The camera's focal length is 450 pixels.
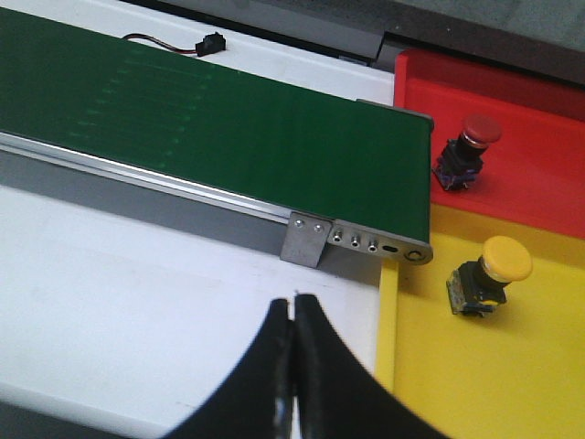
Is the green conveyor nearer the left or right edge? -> left
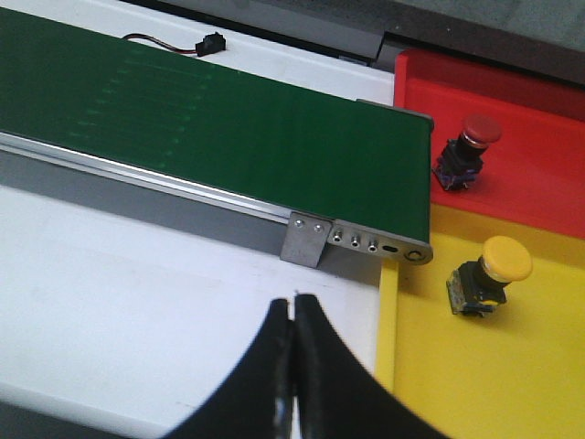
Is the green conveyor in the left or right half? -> left
